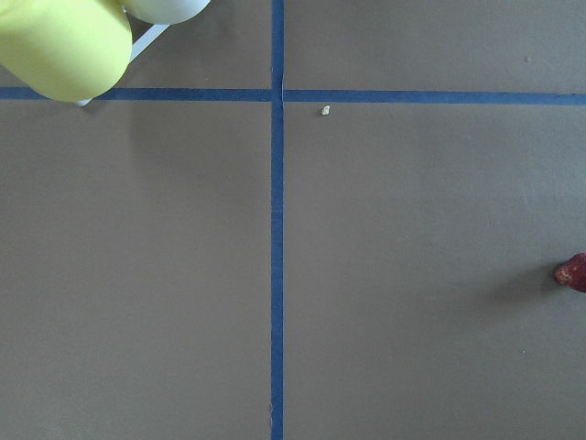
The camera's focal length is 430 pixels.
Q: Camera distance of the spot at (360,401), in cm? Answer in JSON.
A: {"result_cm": 34.8}
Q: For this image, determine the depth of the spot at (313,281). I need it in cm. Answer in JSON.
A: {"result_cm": 34.6}
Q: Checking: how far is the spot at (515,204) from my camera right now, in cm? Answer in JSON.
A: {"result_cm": 35.0}
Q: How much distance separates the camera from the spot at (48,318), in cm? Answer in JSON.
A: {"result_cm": 33.9}
